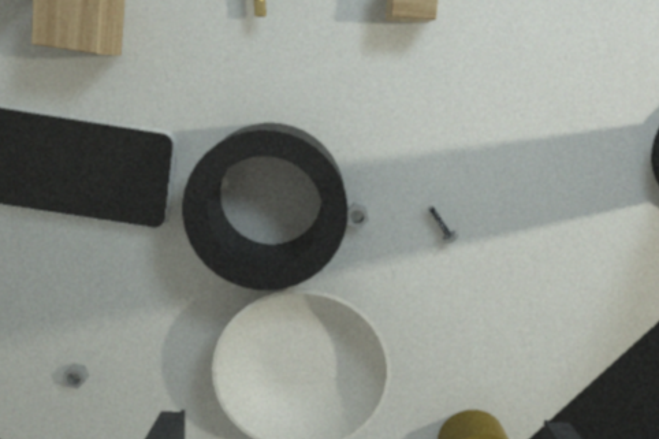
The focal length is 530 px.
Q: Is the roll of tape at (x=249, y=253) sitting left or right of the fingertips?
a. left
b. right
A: a
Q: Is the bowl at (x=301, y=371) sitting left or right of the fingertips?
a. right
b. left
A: b
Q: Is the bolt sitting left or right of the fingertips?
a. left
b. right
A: b
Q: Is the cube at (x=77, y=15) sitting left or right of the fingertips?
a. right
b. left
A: b
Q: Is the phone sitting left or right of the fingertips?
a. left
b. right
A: a
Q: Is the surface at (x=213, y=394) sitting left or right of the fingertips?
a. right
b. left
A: b
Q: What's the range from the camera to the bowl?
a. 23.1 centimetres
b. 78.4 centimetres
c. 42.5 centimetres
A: c
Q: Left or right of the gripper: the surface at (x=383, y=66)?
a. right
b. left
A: a
